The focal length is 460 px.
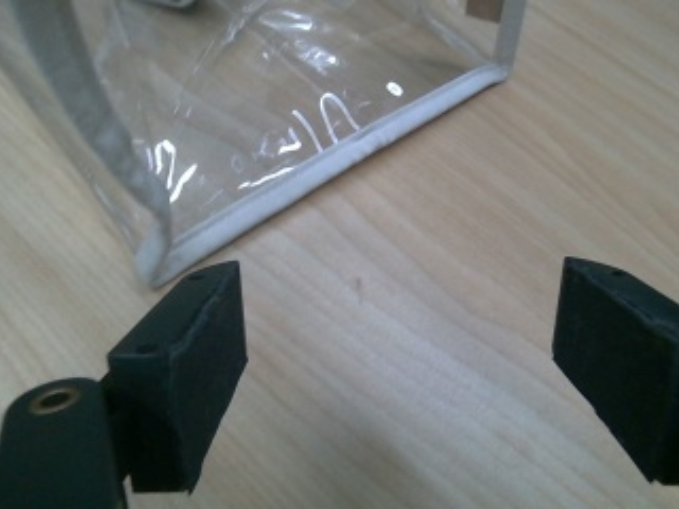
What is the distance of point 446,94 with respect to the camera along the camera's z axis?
209mm

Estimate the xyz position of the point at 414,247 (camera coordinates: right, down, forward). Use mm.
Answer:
(29, -3, 175)

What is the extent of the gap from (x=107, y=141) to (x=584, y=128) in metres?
0.22

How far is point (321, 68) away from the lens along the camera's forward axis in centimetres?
21.5

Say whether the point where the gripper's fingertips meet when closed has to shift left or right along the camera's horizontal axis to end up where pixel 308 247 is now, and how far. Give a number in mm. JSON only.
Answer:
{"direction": "left", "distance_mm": 25}

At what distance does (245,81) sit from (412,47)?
0.09 m

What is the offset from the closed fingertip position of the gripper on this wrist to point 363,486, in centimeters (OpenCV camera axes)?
(-0.7, 6.0, 1.9)

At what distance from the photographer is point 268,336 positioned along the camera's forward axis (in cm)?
14.8

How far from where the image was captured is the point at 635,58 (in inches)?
10.81

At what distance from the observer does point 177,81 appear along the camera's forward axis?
195mm

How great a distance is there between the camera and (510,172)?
0.669 feet

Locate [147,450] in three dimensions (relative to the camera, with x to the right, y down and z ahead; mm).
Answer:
(-28, 29, 69)

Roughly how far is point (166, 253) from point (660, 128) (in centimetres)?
25.9

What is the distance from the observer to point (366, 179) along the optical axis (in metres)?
0.19

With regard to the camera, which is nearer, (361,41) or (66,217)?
(66,217)

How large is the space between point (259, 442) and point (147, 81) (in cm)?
14.9

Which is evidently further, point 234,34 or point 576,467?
point 234,34

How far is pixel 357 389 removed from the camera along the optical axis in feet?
0.47

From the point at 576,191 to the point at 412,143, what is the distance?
0.08m

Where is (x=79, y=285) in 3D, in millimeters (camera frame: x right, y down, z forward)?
(-80, 10, 146)

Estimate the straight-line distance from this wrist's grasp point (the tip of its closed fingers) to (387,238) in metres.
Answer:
0.06

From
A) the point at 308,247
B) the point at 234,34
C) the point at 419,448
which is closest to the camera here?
the point at 419,448

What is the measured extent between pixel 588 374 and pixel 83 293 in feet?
0.46

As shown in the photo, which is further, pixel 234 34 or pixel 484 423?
pixel 234 34

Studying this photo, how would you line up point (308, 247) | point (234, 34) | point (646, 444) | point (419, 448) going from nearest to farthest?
point (646, 444) < point (419, 448) < point (308, 247) < point (234, 34)

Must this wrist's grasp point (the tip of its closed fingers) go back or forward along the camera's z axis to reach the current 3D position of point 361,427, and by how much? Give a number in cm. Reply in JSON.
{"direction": "forward", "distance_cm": 2.7}

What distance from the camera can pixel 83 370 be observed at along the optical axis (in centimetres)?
13.4
